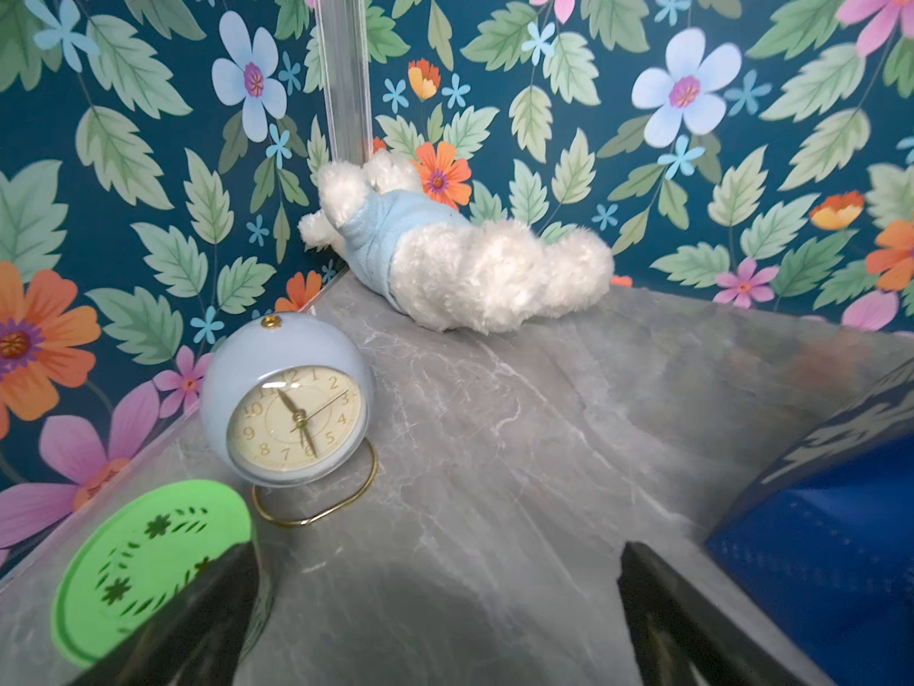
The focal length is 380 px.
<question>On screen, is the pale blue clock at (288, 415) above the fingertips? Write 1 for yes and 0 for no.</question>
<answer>1</answer>
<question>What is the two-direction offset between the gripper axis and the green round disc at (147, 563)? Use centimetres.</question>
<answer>left by 12.1 cm / down by 5.6 cm</answer>
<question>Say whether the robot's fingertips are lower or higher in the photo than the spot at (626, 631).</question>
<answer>higher</answer>
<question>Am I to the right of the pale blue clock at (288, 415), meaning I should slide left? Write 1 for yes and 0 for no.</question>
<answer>1</answer>
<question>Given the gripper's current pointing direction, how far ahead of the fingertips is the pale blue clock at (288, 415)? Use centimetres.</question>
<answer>10.6 cm</answer>
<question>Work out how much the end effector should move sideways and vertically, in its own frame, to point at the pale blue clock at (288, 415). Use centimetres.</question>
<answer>left by 8.4 cm / down by 3.6 cm</answer>
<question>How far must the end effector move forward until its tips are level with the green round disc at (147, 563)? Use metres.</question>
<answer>0.039 m</answer>
